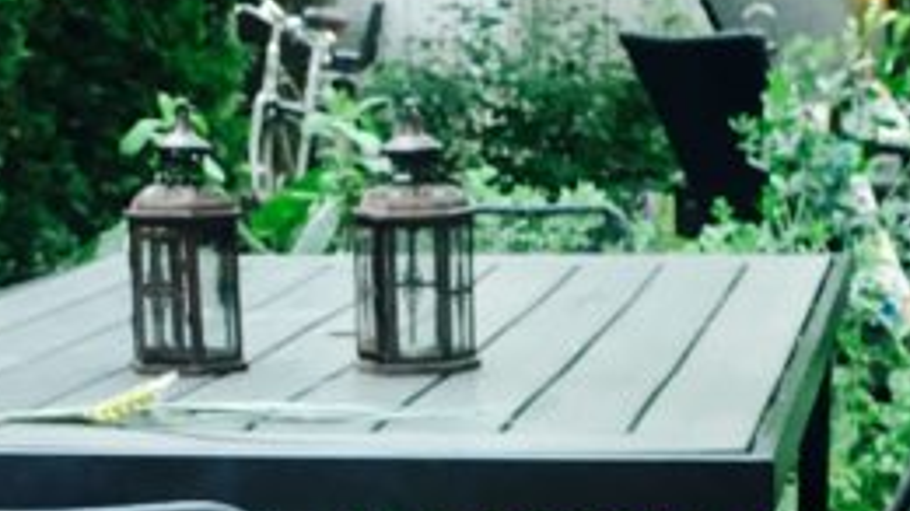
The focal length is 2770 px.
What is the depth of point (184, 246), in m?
3.307
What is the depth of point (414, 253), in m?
3.320
